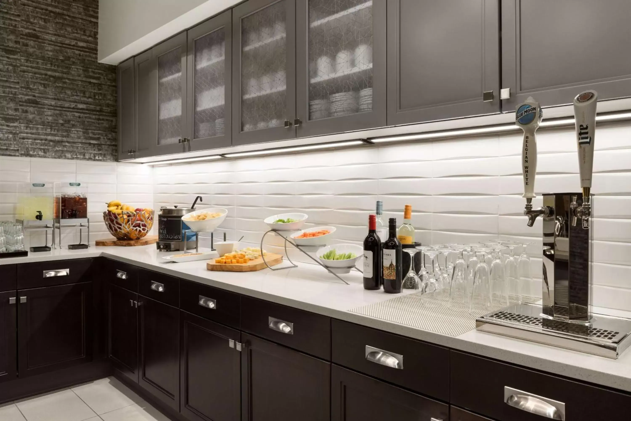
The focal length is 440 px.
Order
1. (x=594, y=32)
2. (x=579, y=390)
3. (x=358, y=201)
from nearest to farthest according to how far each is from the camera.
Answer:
(x=579, y=390) < (x=594, y=32) < (x=358, y=201)

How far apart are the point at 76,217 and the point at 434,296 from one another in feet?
9.43

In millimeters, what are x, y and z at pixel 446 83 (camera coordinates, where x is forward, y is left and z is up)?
(1619, -486, 471)

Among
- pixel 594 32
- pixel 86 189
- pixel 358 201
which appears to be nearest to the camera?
pixel 594 32

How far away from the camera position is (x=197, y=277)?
2.22 metres

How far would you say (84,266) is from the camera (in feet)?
10.1

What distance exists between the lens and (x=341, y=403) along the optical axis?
1.53m

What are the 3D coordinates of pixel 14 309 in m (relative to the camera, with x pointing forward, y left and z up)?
(2.79, 1.93, -0.63)

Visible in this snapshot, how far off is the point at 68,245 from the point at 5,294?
2.13 feet

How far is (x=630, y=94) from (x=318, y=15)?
138cm

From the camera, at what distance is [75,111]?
360 centimetres

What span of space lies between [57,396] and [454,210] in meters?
2.82

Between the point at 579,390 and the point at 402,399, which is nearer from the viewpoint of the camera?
the point at 579,390

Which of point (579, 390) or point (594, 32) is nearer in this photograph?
point (579, 390)

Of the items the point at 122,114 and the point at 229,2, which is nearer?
the point at 229,2

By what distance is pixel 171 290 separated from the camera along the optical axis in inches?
95.7

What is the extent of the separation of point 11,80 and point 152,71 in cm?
106

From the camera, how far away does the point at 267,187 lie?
2.94 meters

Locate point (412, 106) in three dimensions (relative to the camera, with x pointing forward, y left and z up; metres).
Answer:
(1.73, -0.38, 0.41)

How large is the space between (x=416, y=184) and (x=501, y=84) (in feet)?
2.42

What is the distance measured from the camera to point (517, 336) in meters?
1.19

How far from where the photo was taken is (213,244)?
328 cm

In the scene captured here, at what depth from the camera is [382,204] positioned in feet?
7.11
